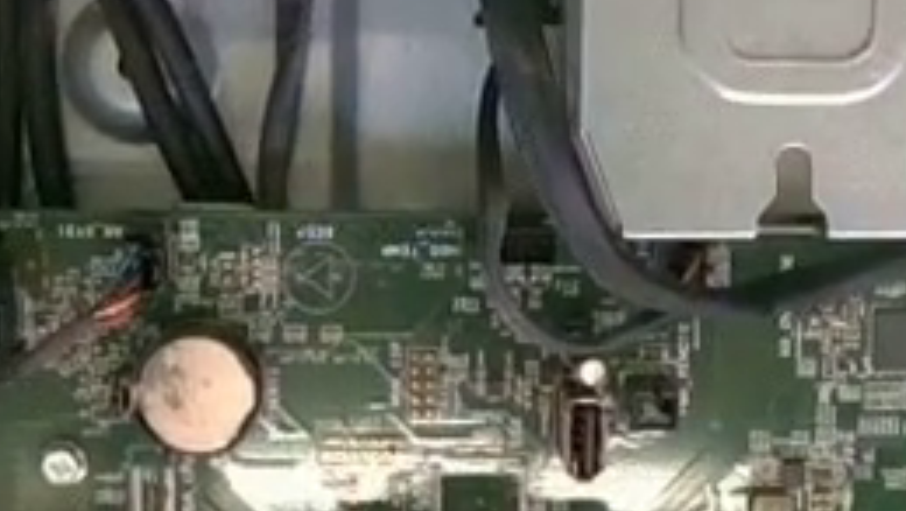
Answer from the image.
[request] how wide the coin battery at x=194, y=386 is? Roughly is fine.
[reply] Probably around 2 centimetres.
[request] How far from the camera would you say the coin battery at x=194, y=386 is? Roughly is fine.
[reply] Depth: 24 centimetres.
